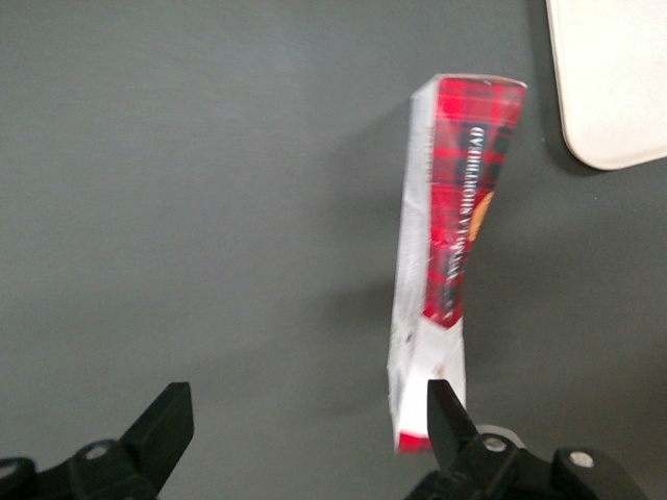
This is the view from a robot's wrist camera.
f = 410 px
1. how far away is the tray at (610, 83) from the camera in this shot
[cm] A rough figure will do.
roughly 28 centimetres
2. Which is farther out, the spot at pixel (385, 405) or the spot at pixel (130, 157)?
the spot at pixel (385, 405)
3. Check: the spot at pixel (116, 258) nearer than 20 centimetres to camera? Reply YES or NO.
NO
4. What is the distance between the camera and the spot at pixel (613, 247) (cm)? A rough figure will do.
roughly 31 centimetres
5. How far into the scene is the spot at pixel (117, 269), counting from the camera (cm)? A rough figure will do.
roughly 32 centimetres
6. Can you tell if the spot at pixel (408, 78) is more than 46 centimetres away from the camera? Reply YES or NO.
NO
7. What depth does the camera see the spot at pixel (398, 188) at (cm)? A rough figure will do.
roughly 30 centimetres
